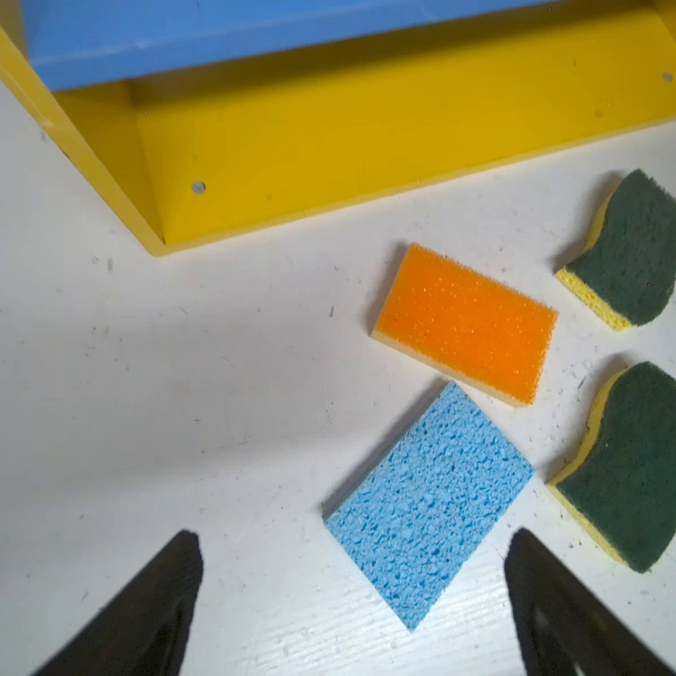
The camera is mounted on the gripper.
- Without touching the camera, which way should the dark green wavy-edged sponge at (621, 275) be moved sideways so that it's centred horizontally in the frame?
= left
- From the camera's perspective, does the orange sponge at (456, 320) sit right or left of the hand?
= right
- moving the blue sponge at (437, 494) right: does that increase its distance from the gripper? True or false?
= true
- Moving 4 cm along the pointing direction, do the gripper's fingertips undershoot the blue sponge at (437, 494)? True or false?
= true
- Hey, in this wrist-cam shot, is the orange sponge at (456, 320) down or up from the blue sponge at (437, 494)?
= up
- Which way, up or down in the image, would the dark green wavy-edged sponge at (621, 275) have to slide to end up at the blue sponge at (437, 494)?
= down
